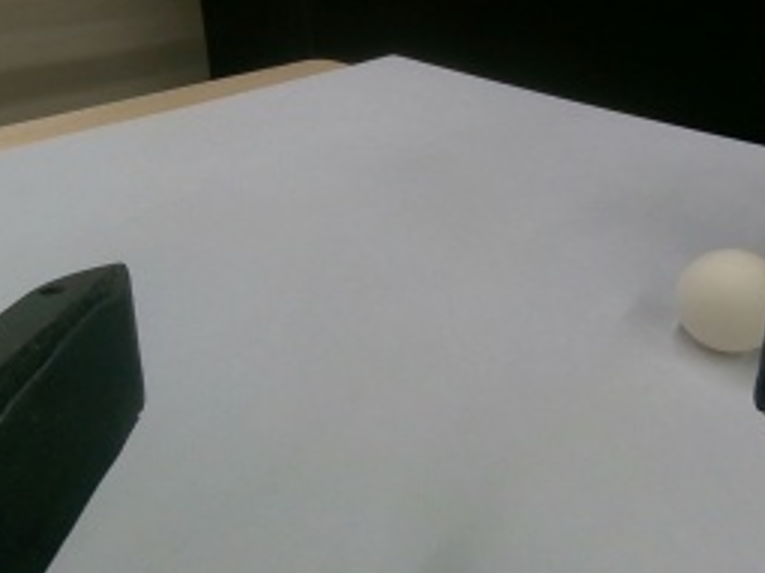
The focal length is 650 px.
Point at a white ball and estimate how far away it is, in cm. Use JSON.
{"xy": [727, 280], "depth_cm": 24.1}
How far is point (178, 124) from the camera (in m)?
0.445
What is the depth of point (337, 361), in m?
0.243
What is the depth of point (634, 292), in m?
0.294
